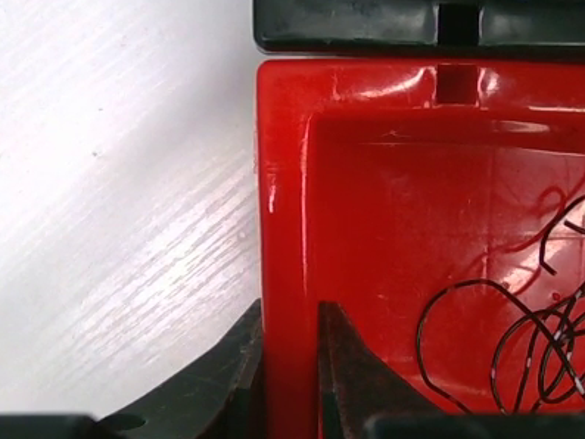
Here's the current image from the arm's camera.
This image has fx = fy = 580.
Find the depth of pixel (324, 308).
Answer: approx. 13.1 cm
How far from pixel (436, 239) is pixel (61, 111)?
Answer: approx. 12.2 cm
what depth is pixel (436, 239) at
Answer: approx. 17.5 cm
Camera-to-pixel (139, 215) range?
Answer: approx. 18.4 cm
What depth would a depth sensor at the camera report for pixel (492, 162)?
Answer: approx. 17.1 cm
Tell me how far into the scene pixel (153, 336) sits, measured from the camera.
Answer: approx. 18.7 cm
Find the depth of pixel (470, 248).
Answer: approx. 17.5 cm
